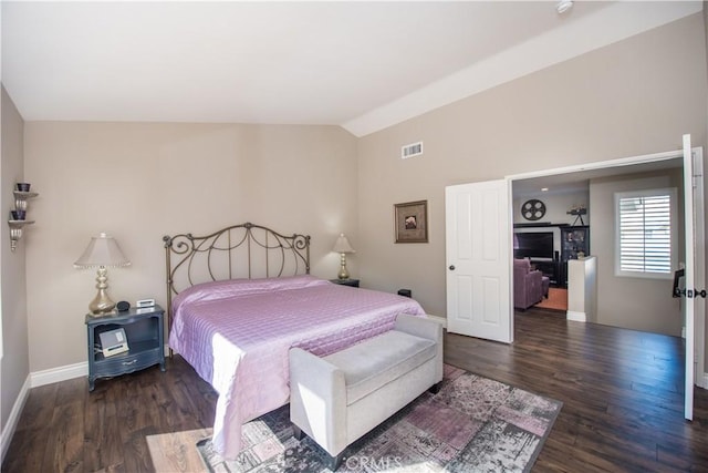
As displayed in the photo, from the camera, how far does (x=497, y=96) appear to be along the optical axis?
383 cm

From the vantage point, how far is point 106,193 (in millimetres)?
3242

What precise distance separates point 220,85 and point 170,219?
5.46 feet

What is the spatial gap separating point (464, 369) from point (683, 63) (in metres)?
3.41

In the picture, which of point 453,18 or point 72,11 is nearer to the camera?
point 72,11

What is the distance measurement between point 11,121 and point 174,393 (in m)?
2.67

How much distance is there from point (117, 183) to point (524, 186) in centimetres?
711

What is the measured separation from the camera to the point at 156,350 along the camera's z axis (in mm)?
3066

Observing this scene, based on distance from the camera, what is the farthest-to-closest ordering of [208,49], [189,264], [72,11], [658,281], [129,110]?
[658,281], [189,264], [129,110], [208,49], [72,11]

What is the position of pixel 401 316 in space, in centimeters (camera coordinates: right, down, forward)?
(44, 74, 280)

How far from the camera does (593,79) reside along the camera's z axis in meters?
3.12

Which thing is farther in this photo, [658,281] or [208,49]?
[658,281]

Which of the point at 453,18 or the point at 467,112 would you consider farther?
the point at 467,112

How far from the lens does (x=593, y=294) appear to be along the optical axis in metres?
5.30

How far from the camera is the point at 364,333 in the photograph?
8.57 ft

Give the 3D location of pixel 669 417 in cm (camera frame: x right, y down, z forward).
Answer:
(231, 132, 221)

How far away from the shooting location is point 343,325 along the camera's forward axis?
2461 millimetres

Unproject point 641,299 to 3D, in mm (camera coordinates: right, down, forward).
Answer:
(4618, 1014, 4867)

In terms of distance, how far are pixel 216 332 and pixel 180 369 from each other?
4.57 feet

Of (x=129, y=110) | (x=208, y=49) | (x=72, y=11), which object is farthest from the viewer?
(x=129, y=110)

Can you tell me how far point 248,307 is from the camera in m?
2.89

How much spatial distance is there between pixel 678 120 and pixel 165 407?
5072 millimetres

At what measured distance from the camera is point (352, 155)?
17.9ft
